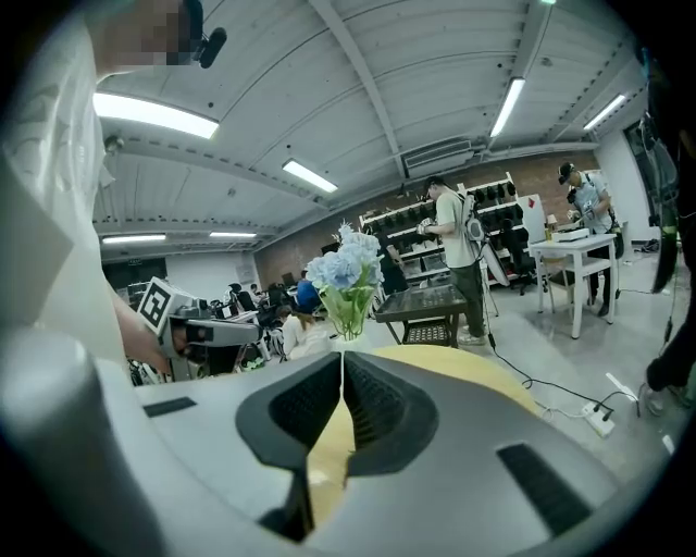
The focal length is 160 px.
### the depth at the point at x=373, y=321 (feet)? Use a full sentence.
Judging by eye, the point at x=373, y=321 is 9.5 ft from the camera.

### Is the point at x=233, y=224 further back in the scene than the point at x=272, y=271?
no

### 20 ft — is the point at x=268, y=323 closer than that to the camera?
yes

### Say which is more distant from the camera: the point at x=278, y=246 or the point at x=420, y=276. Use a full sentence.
Ranking the point at x=278, y=246 and the point at x=420, y=276 by depth, the farther comes out as the point at x=278, y=246.

